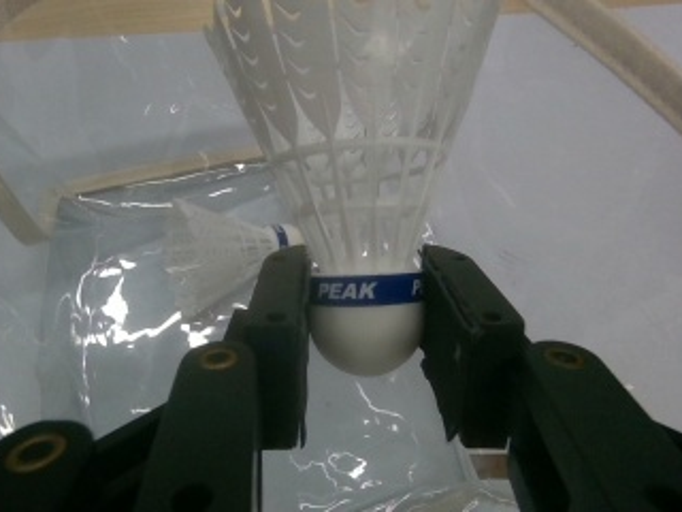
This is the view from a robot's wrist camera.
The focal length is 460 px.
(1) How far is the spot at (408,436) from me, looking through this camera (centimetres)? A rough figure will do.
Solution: About 28 cm
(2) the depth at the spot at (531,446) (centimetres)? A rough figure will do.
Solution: About 7 cm
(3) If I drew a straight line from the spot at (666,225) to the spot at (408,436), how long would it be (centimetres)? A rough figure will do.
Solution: About 29 cm
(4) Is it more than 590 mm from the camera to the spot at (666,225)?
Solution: No
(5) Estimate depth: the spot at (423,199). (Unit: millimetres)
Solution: About 89 mm
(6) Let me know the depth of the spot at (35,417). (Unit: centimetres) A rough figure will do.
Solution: About 24 cm
